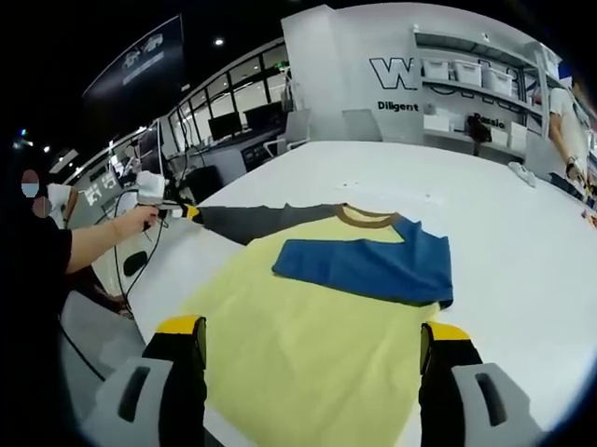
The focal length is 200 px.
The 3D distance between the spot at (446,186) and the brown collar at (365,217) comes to 30.2 centimetres.
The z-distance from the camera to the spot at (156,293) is 30.3 centimetres.
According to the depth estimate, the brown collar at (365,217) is 39.1 centimetres from the camera.
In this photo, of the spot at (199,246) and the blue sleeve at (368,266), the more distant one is the spot at (199,246).
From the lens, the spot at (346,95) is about 209.2 centimetres away.
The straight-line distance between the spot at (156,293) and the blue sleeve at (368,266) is 41.6 centimetres.
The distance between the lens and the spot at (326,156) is 80.5 centimetres.
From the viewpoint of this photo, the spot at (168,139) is 447.0 centimetres away.
